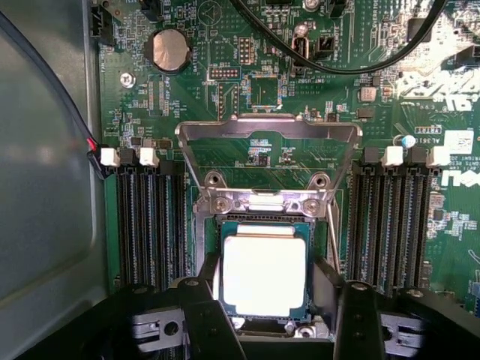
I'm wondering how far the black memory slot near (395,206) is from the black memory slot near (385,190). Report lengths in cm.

1.0

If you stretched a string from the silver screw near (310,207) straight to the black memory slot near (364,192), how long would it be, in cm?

2.9

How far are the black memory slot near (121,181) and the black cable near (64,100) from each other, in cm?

4.8

